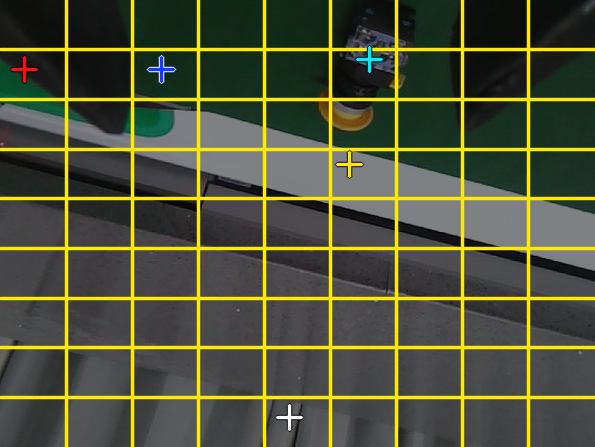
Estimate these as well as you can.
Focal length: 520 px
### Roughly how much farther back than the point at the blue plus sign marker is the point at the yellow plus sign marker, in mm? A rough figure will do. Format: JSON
{"value_mm": 159}

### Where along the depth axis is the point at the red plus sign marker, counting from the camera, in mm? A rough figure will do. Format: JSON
{"value_mm": 86}

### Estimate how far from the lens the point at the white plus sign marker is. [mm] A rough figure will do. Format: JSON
{"value_mm": 949}

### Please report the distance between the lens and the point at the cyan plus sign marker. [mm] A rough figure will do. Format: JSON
{"value_mm": 311}

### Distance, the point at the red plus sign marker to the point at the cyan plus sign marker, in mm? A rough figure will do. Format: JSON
{"value_mm": 251}

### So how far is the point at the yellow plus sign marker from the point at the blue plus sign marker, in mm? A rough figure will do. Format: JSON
{"value_mm": 222}

